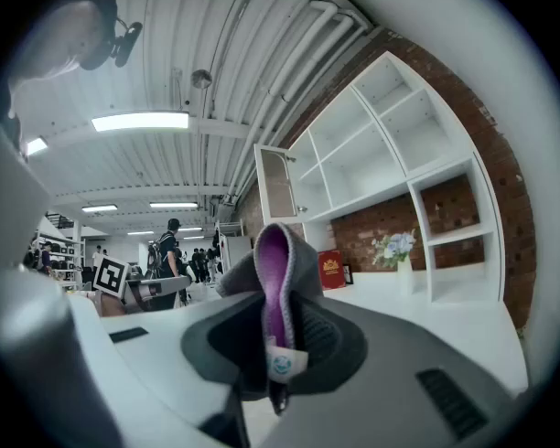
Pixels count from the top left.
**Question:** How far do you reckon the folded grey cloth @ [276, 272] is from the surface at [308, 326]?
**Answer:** 0.04 meters

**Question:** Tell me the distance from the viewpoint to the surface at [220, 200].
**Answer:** 3.58 meters

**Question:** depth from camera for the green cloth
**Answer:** not in the image

